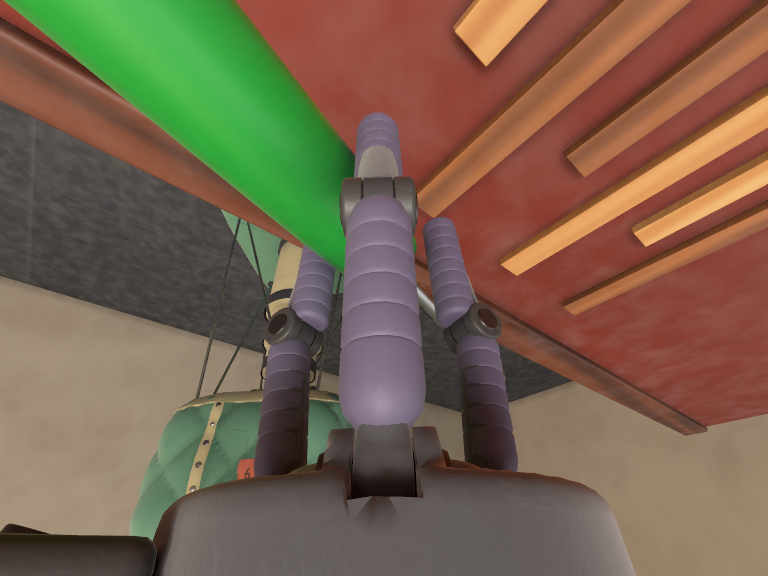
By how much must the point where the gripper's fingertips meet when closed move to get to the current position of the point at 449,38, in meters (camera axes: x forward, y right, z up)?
(0.067, 0.039, 0.117)

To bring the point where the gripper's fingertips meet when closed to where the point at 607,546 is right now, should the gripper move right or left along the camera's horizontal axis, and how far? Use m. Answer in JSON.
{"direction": "right", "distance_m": 0.030}

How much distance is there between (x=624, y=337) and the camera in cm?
47.5

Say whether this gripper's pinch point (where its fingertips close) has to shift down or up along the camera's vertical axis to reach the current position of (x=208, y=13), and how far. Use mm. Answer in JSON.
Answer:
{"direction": "up", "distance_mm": 30}

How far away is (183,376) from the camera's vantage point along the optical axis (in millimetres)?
1675

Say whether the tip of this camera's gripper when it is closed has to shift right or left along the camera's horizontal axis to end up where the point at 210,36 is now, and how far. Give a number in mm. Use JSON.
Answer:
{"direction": "left", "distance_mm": 34}

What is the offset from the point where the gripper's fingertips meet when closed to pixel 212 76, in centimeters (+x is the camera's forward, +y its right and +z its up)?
(-5.7, -3.5, 2.0)

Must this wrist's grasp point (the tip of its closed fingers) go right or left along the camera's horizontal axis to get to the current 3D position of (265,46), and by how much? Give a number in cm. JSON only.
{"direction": "left", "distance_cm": 2.7}

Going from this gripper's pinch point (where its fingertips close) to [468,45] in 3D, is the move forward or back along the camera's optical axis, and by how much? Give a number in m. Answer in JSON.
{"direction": "forward", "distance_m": 0.063}

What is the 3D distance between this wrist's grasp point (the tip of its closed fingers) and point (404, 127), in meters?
0.14

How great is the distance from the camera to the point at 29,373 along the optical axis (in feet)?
4.38

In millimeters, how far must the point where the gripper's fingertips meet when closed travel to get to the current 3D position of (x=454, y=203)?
176

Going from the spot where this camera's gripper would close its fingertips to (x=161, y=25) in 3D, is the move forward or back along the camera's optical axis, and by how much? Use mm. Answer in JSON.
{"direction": "back", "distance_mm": 65}

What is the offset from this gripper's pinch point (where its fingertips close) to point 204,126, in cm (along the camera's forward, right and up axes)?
(-5.2, -3.9, 1.2)

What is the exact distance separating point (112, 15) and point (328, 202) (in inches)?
2.17

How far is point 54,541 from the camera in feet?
0.13

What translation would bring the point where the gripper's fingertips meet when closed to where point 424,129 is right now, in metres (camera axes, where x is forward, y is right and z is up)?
(0.108, 0.029, 0.084)

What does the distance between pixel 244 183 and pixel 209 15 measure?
3.5 cm

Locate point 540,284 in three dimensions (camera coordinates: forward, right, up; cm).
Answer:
(37.8, 17.1, 0.4)

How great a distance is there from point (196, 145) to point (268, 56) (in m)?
0.03
